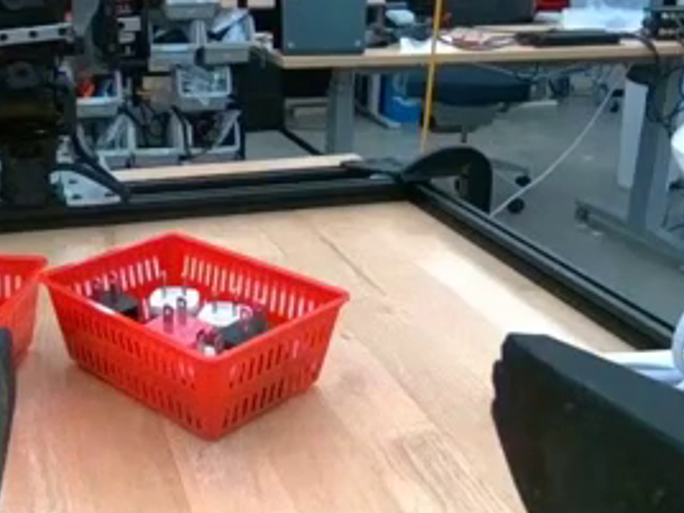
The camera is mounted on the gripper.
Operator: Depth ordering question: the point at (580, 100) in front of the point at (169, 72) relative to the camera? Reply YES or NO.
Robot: NO
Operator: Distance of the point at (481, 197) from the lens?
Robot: Around 2.8 ft
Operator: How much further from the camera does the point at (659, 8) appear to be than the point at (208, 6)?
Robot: Around 2.1 ft
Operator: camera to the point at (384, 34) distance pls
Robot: Around 8.5 ft
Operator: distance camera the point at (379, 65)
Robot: Around 7.7 ft
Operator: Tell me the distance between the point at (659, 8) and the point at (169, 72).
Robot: Around 5.2 ft
